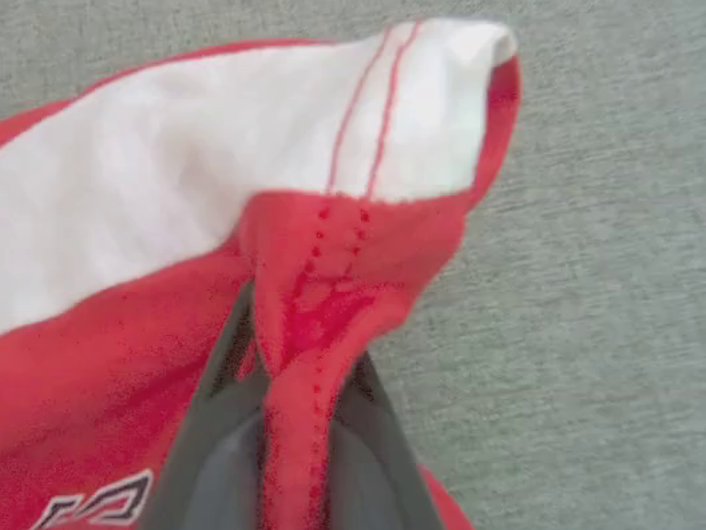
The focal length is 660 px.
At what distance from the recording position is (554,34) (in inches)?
5.92

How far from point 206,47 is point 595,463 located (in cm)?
11.5

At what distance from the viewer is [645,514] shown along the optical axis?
12.2 centimetres

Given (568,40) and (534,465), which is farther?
(568,40)

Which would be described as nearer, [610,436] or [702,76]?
[610,436]

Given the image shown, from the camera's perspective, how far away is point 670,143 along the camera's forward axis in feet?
0.47

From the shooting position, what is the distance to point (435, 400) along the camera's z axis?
0.13 meters

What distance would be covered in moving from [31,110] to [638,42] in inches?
5.35

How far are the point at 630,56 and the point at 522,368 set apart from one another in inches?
2.87

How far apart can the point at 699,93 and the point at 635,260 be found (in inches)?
1.63

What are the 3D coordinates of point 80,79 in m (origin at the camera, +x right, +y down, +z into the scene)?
(-0.064, -0.044, 0.149)

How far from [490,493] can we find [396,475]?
60 millimetres

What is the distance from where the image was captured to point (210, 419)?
2.92 inches

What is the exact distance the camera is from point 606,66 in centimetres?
14.8

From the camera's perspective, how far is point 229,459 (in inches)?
2.76

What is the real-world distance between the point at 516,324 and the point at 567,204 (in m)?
0.03

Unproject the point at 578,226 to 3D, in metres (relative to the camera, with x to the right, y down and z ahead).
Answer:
(0.044, -0.008, 0.136)

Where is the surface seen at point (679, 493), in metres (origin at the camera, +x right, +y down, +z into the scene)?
(0.056, 0.039, 0.123)

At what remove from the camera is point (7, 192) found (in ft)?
0.45

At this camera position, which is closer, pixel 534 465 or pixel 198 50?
pixel 534 465

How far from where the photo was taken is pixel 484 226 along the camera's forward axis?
0.14 meters
